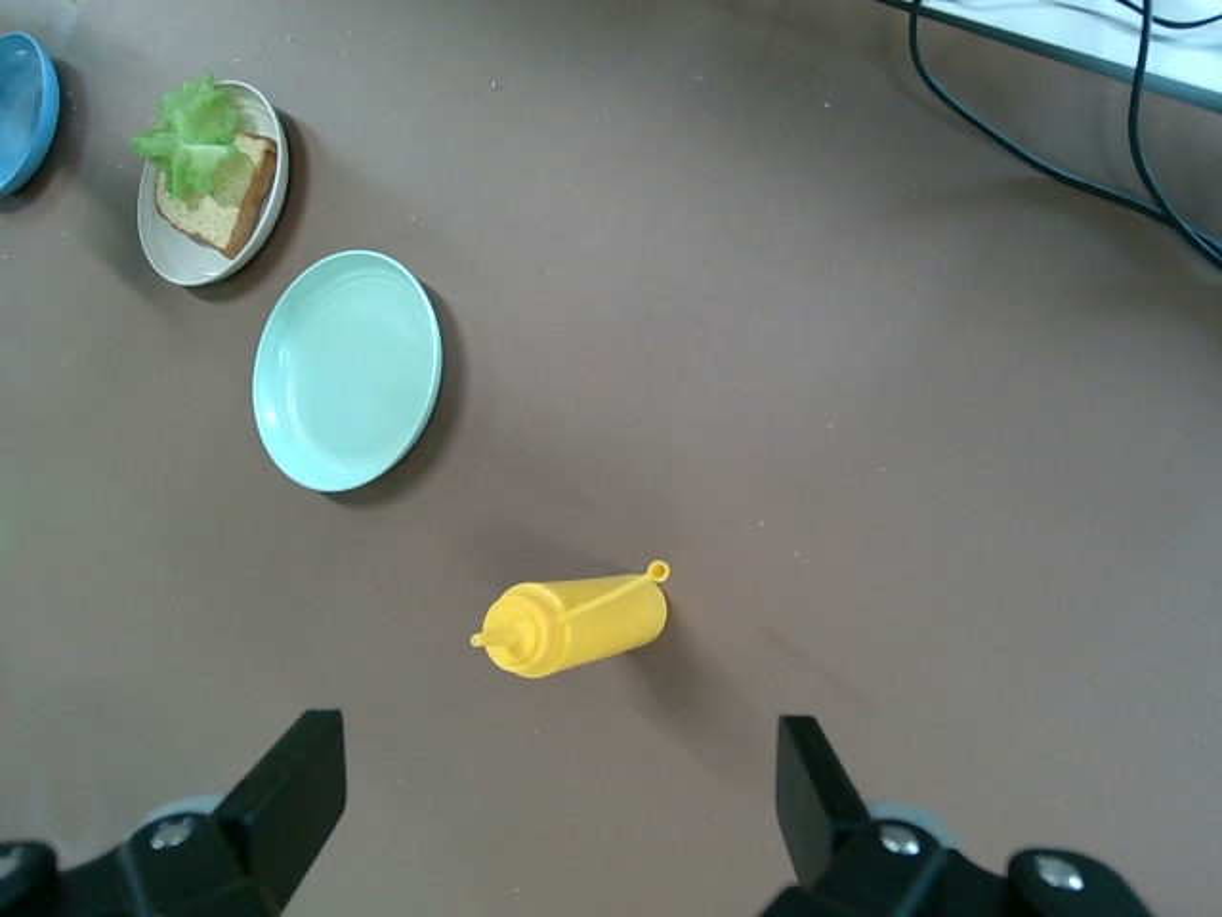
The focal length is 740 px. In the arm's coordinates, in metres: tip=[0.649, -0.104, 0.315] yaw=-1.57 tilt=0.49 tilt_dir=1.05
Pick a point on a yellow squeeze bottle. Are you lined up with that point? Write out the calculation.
Yellow squeeze bottle: at (545, 629)
Going straight down, the gripper lands at: (810, 616)
Offset right in the image: about -0.101 m
Offset up in the image: about 0.003 m
Image right, in the arm's axes = (cos(yaw), sin(yaw)) = (cos(-1.57), sin(-1.57)) = (0.001, -1.000)
Image up, in the arm's axes = (-sin(yaw), cos(yaw)) = (1.000, 0.001)
Move = offset right * image right + offset up * image up = -0.101 * (0.001, -1.000) + 0.003 * (1.000, 0.001) = (0.003, 0.101) m
Goal = tip + move = (0.649, -0.104) + (0.003, 0.101) = (0.652, -0.003) m
Length of the move = sqrt(0.003^2 + 0.101^2) = 0.101 m
Lined up (within 0.02 m)? 0.101 >= 0.02, so no
